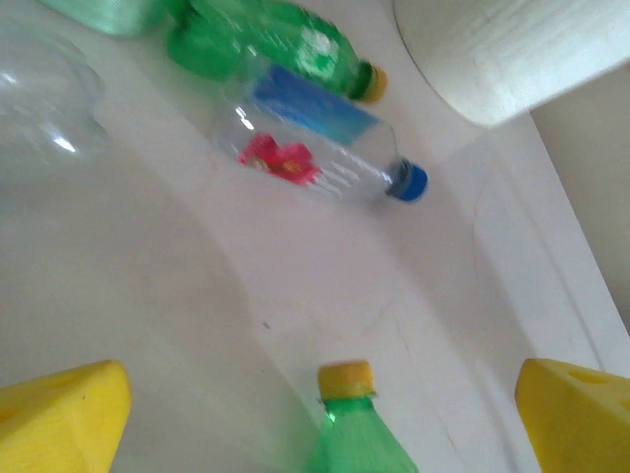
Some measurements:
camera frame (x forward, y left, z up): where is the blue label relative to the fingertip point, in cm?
(13.2, 1.8, 11.6)
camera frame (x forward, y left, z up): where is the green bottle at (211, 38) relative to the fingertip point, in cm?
(12.5, 6.1, 14.7)
